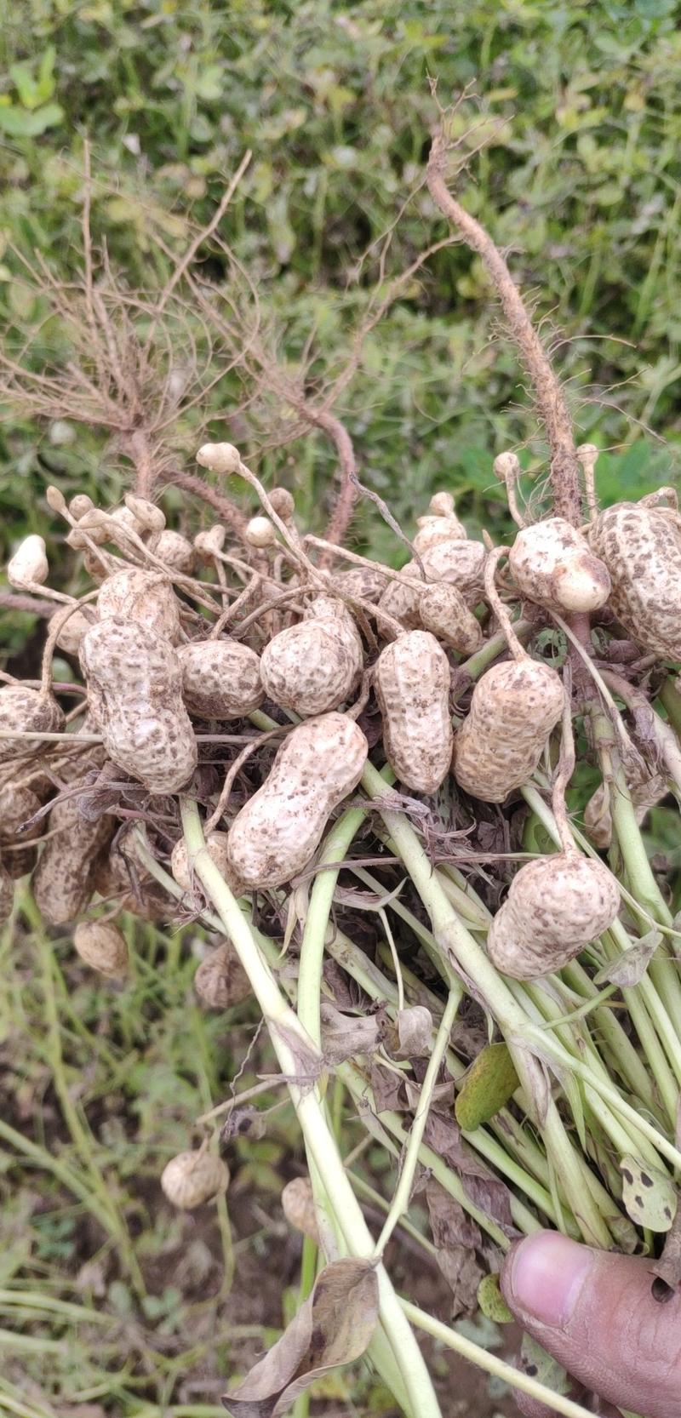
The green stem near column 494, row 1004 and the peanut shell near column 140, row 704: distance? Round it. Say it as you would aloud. four inches
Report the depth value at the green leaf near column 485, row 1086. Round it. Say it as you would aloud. ten inches
